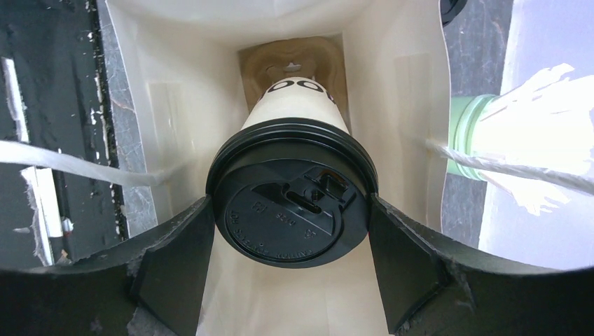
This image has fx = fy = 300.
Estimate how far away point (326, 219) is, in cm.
13.9
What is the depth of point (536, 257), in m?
0.630
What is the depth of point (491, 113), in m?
0.334
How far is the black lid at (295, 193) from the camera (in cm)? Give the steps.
Real size ≈ 7.5 cm
Edges: (209, 173), (368, 210)
Size in the image = √((368 − 209)² + (210 − 173)²) = 163 px
Distance from the camera = focal length × real size ÷ size in the image = 300 × 7.5 ÷ 163 = 13.8 cm
